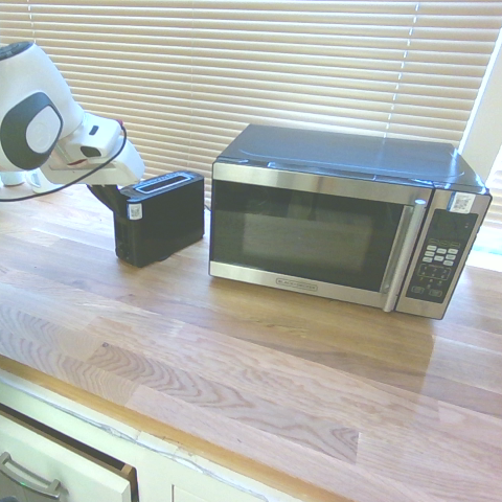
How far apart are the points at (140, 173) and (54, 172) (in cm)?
17.0
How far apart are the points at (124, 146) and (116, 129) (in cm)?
3.0
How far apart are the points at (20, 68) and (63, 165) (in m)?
0.205
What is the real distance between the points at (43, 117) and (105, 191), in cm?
22.8
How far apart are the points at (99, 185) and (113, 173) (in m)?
0.067
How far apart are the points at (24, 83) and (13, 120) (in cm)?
6.2
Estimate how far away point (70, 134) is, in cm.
62.7
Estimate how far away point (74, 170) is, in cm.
72.1
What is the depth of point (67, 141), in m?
0.632
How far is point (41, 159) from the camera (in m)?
0.558
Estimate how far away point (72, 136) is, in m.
0.630
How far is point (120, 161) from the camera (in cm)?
65.2
